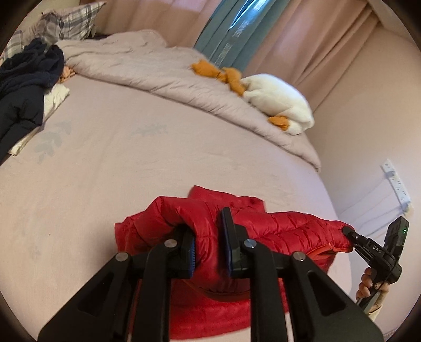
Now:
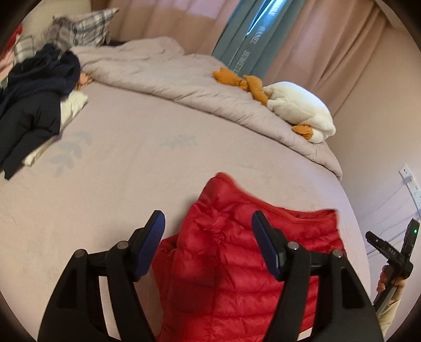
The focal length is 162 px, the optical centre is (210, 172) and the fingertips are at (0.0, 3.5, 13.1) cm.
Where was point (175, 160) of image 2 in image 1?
[144, 147]
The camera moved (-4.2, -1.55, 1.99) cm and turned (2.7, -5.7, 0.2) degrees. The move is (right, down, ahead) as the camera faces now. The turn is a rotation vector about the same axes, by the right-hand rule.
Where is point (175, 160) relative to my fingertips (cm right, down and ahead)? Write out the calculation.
In image 1: (144, 147)
Lens distortion: too large to triangulate
Estimated depth ≈ 37.4 cm
Right of the camera ≈ -8.4 cm
Down from the camera ≈ -2.8 cm
From the fingertips = (right, down, depth) − fingertips = (-8.4, -2.8, 37.4) − (0.0, 3.5, 13.1) = (-8.4, -6.3, 24.3) cm
Between the fingers? no
